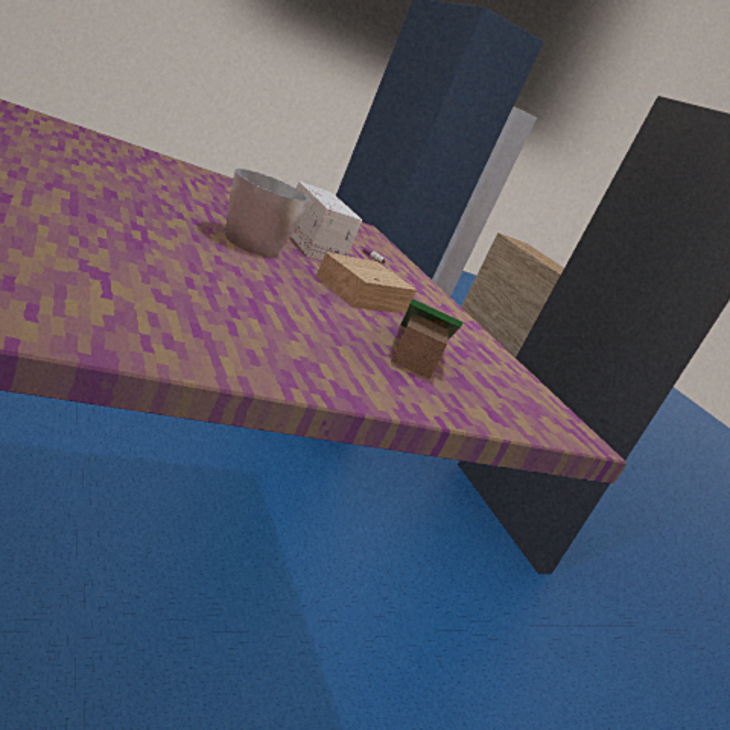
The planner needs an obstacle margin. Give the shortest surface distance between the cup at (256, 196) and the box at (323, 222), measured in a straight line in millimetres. ~39 mm
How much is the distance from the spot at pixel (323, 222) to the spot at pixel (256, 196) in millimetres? ~129 mm
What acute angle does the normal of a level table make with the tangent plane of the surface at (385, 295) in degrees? ~0°
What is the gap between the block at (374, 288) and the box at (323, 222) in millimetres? ~51 mm
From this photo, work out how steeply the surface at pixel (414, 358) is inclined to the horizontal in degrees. ~90°
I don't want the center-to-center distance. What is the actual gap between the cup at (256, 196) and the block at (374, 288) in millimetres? ~50 mm
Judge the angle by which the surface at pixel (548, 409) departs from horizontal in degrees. ~0°
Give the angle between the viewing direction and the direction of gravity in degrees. ~69°
